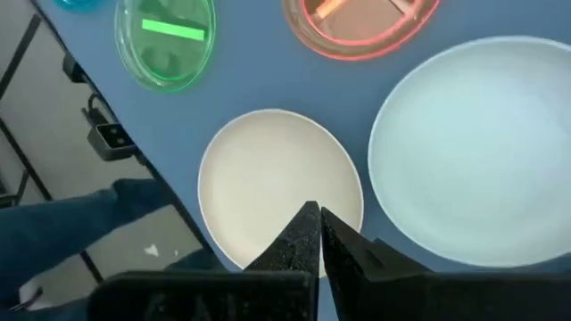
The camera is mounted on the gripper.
If this photo were flipped left to right, which half would the pale mint-white plate at (470, 142) appear in, left or right? Answer: left
To set a cup down right next to the pale mint-white plate at (470, 142), which side of the image should it go on, right or left? Answer: right
